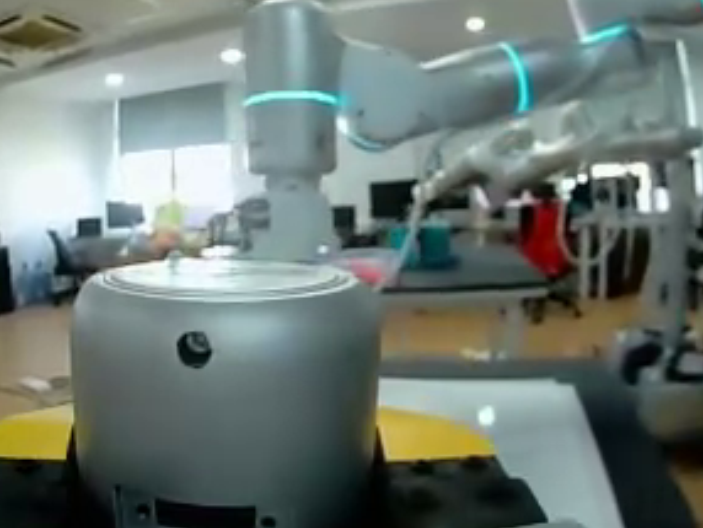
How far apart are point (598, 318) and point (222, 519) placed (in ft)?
13.781

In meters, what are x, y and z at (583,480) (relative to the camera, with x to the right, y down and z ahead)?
(0.219, 0.200, 0.415)

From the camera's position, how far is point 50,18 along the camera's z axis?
328.8 cm

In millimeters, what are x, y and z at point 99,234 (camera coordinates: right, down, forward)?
(-2900, -294, 5536)

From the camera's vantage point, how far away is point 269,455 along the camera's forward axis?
0.073 metres

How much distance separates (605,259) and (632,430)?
4590 millimetres

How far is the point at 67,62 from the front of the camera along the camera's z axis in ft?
13.836

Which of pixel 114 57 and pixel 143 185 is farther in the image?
pixel 143 185

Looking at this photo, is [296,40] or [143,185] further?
[143,185]

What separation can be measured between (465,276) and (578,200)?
3729 mm

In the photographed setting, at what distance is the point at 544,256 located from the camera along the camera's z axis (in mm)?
3896

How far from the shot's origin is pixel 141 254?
2247 mm

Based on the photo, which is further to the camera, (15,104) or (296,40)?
(15,104)

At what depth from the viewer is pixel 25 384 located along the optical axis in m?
2.622

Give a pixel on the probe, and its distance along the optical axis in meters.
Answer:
(224, 413), 0.071 meters

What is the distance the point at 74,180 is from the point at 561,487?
629.0 centimetres

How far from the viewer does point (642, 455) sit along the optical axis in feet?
1.433

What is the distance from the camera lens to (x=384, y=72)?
0.545 metres
